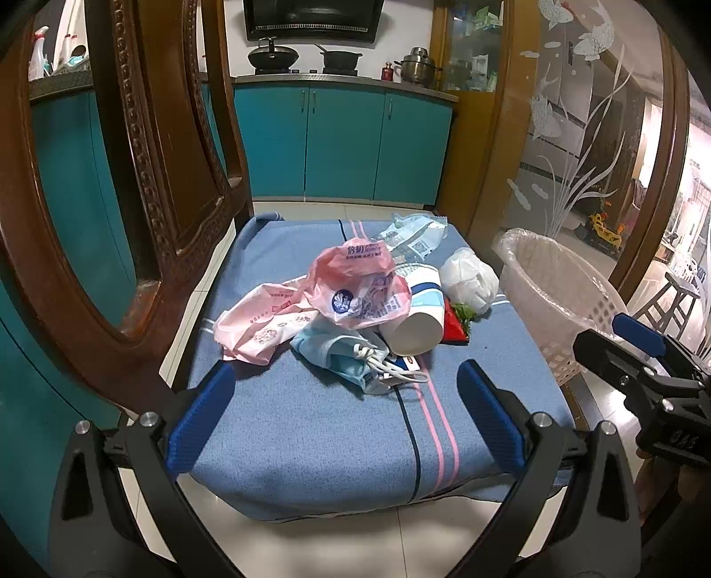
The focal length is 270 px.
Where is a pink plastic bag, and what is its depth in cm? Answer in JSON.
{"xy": [351, 283], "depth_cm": 20.4}
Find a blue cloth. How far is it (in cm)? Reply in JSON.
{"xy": [300, 444], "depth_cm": 18.9}
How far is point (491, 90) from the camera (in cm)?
96.5
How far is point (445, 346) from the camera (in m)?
0.279
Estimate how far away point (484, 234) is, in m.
1.178
